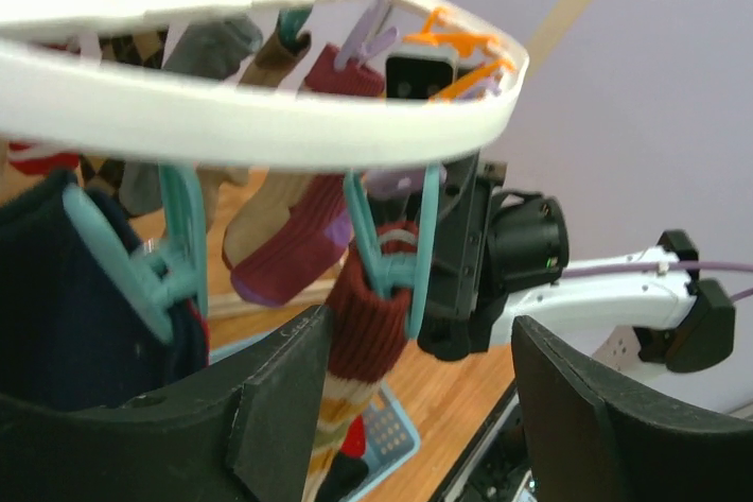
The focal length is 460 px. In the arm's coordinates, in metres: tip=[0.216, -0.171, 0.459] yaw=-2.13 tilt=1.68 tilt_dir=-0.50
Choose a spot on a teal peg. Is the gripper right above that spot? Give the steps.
Teal peg: at (389, 264)
Where the gripper would land: (379, 361)
Gap right in the image: about -0.009 m (measured in the arm's xy plane; from this camera angle, the point appears right of the landing spot)
Gap up in the image: about 0.027 m
Image right, in the arm's axes = (cos(yaw), sin(yaw)) = (cos(-2.13), sin(-2.13)) = (-0.531, -0.848)
Image up, in the arm's axes = (-sin(yaw), cos(yaw)) = (0.848, -0.531)
Move = gap right * image right + gap up * image up = -0.009 * (-0.531, -0.848) + 0.027 * (0.848, -0.531) = (0.028, -0.007) m
Target = tip + move = (0.216, -0.171) + (0.028, -0.007) = (0.244, -0.178) m
Distance to move = sqrt(0.028^2 + (-0.007)^2) = 0.029 m
Lined up (within 0.02 m)? 0.029 >= 0.02, so no
